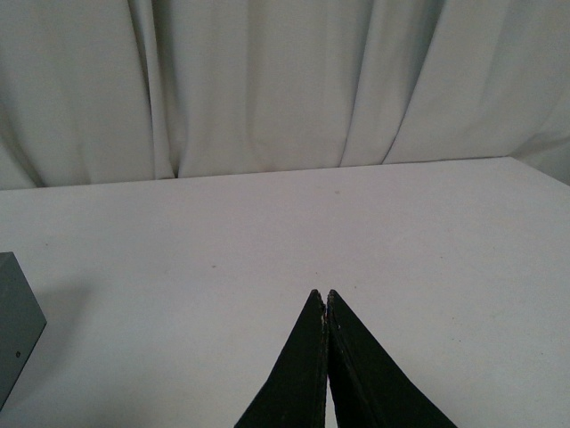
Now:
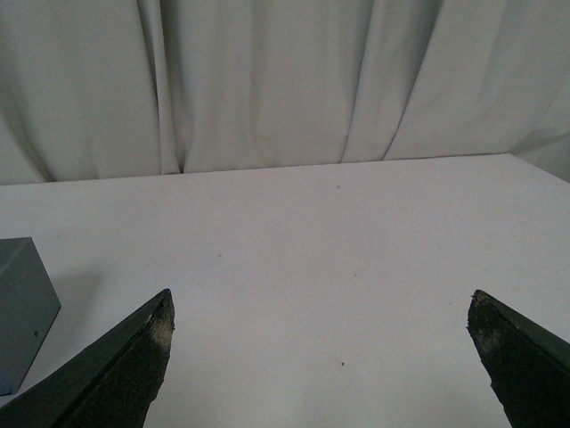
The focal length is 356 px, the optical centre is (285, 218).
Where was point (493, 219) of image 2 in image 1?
[497, 227]
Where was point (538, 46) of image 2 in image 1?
[542, 48]
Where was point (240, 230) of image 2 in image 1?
[236, 239]
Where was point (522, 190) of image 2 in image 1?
[525, 195]
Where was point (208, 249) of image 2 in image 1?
[203, 259]
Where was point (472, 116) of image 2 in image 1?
[474, 119]
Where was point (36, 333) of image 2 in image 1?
[18, 354]
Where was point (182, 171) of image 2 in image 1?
[176, 176]
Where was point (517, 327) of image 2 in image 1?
on the gripper
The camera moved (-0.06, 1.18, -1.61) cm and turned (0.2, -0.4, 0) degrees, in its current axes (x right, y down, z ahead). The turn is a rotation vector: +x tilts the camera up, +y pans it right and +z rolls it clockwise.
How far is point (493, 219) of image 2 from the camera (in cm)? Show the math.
In image 1: (497, 227)
Lens distortion: small
Without the rotation = (497, 227) rotated by (-0.2, 0.4, 0) degrees = (500, 228)
Disparity in y = 228 − 219 = 9 px, too small to triangulate
Estimated depth ≈ 49.6 cm
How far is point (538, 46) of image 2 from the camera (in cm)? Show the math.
In image 1: (542, 48)
Lens distortion: small
Without the rotation = (542, 48) rotated by (-0.2, 0.4, 0) degrees = (545, 49)
Disparity in x = 545 − 538 = 7 px, too small to triangulate
Estimated depth ≈ 57.1 cm
